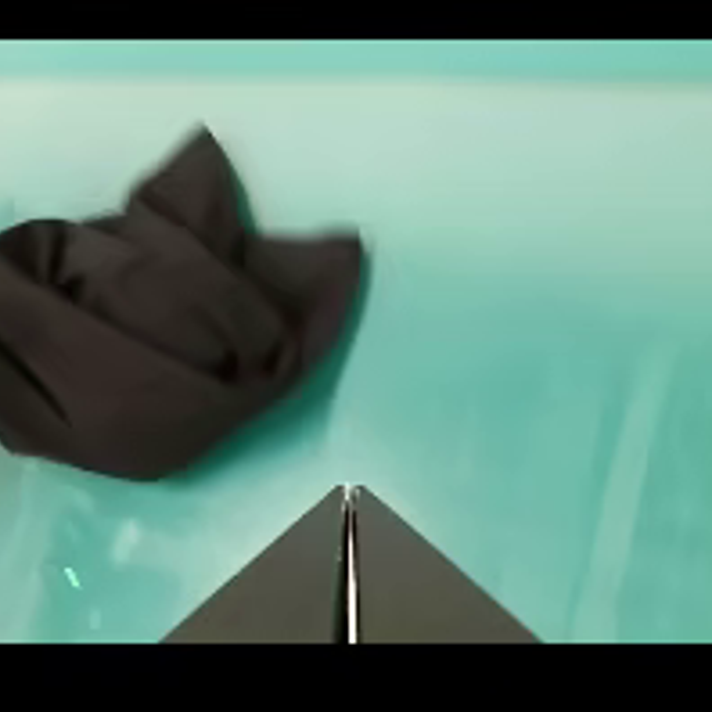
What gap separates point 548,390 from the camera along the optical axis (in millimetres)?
514

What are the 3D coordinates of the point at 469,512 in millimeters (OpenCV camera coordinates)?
(69, 95, 502)

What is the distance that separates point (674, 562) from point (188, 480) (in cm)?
30.5

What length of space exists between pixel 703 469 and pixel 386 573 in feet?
1.321

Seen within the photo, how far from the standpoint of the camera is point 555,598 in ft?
1.555

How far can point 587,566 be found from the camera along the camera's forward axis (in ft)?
1.560

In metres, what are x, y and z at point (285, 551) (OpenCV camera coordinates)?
(-0.011, 0.031, 0.130)

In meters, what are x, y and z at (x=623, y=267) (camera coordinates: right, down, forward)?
(0.167, -0.055, 0.531)

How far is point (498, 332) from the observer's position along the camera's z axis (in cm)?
53.7

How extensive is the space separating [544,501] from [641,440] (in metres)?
0.066

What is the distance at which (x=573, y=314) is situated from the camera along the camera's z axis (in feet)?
1.732

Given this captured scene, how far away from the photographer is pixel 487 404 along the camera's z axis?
1.710 feet

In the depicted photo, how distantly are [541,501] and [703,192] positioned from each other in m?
0.220

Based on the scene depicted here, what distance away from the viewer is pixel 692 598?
456mm

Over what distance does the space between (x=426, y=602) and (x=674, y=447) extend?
41.0cm

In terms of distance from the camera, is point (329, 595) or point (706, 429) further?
point (706, 429)

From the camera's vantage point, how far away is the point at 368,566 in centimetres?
12.7

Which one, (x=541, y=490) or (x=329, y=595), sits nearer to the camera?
(x=329, y=595)

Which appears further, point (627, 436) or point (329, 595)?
point (627, 436)

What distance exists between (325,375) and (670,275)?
0.225 m

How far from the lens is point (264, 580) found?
0.391ft
